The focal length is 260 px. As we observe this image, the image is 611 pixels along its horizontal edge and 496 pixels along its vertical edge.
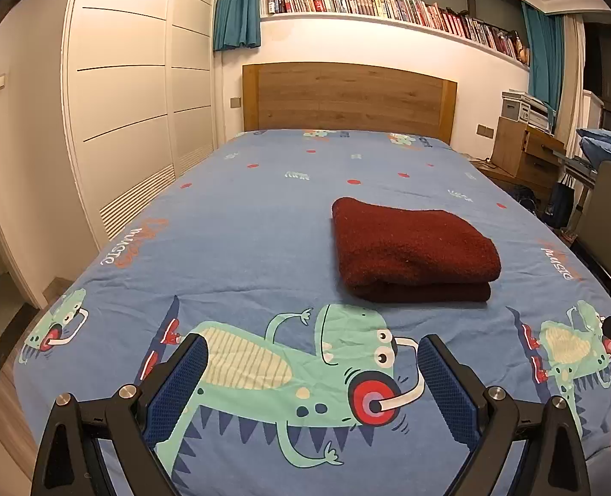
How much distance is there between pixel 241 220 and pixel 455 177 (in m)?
0.85

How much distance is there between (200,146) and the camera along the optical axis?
5.243 feet

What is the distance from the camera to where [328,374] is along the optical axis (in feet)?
0.85

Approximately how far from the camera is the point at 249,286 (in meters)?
0.37

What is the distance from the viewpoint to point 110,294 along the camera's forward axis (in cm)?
35.5

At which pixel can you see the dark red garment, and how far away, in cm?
(411, 251), 33.5 cm

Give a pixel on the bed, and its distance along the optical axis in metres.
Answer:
[265, 229], 0.508 metres

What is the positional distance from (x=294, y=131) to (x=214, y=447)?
160.9 centimetres

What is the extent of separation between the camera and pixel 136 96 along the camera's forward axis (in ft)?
2.94

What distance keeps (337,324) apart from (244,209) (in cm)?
37.3

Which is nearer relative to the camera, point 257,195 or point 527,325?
point 527,325

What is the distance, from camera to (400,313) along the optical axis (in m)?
0.33

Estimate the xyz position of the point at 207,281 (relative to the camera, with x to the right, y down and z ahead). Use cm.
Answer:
(-15.0, 5.0, 38.2)

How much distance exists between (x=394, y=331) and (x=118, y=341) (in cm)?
37.0

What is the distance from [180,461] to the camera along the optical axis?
0.17 meters

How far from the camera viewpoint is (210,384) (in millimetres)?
243

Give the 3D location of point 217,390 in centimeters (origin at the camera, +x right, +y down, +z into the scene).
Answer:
(-9.5, 14.9, 23.9)

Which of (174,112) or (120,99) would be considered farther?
(174,112)

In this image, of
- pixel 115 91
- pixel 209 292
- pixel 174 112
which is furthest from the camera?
pixel 174 112
